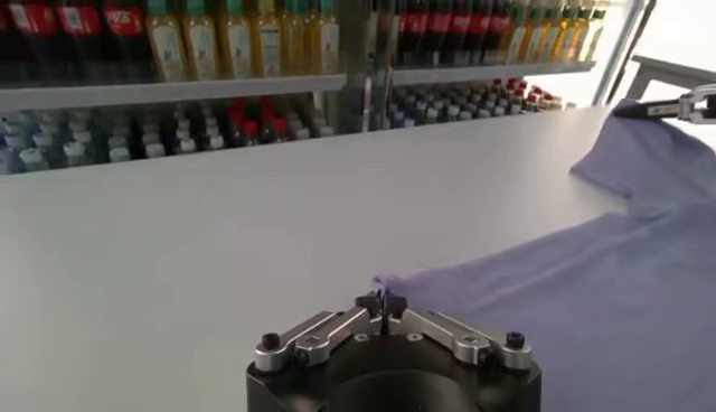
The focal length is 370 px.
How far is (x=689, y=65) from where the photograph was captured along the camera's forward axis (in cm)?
106.9

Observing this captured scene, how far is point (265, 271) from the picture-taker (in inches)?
10.32

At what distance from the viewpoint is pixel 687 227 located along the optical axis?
1.121 feet

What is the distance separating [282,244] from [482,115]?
1106 millimetres

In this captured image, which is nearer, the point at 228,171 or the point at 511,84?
the point at 228,171

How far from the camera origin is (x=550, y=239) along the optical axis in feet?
1.04

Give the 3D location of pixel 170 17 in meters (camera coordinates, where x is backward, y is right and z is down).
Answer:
(-0.745, -0.382, -0.396)

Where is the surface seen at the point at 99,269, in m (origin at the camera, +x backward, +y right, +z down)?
(-0.250, -0.177, 0.039)

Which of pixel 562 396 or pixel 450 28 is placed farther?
pixel 450 28

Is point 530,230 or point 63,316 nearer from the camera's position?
point 63,316

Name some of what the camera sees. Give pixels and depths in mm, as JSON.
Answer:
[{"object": "T-shirt", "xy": [559, 303], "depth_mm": 254}]

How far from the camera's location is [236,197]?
33.2 centimetres

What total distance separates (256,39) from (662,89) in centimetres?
122.6

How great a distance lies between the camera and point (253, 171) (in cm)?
37.1

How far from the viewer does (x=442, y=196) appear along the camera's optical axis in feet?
1.19

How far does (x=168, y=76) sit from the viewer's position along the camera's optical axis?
78.9 cm

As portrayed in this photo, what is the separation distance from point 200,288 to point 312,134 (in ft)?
2.73

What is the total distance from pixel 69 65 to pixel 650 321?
968 mm
